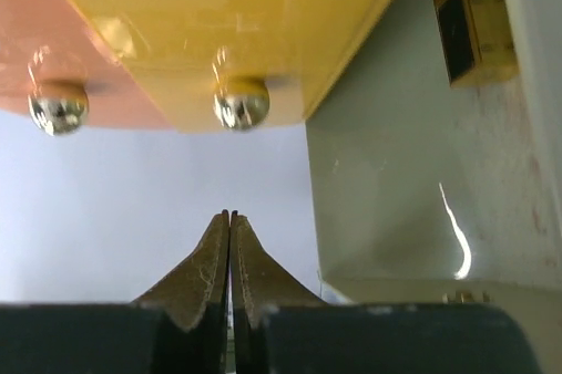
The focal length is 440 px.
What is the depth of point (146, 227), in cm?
71.9
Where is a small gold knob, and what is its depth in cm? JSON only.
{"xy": [59, 104], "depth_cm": 16.3}
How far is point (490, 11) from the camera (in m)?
0.170
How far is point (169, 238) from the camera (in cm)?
73.6
